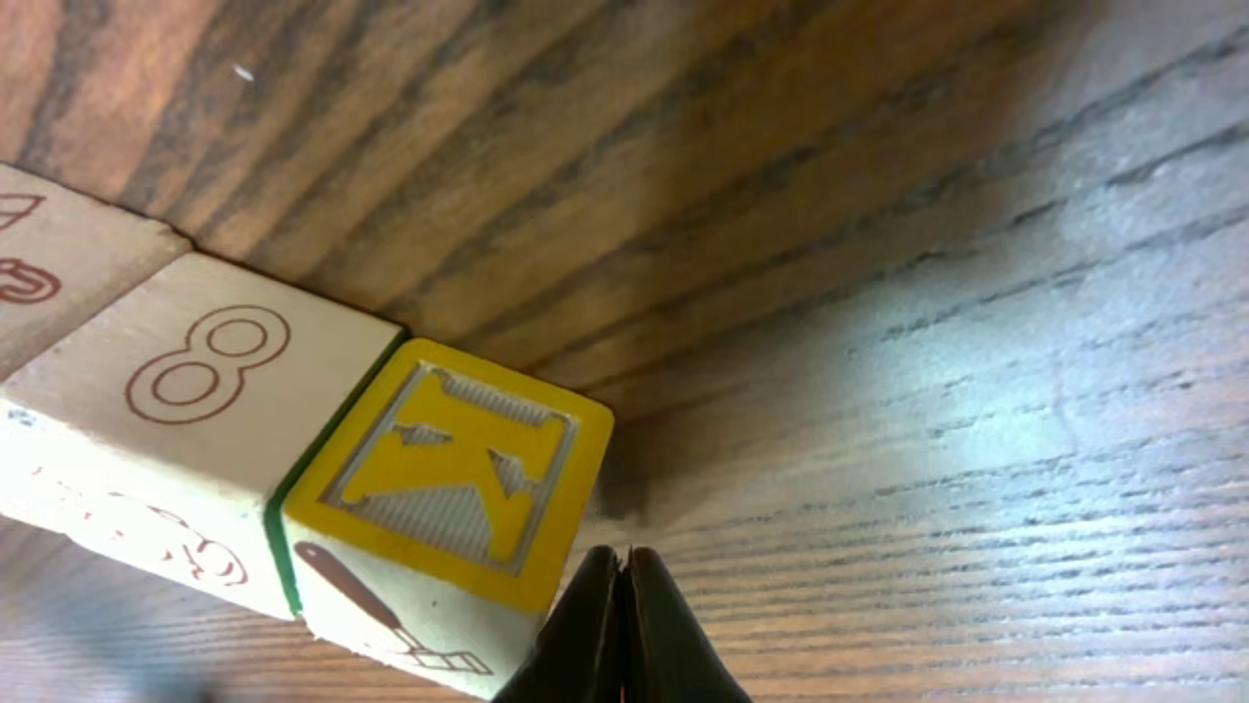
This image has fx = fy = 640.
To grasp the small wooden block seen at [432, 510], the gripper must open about 30 millimetres.
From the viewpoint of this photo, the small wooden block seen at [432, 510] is 71 millimetres away.
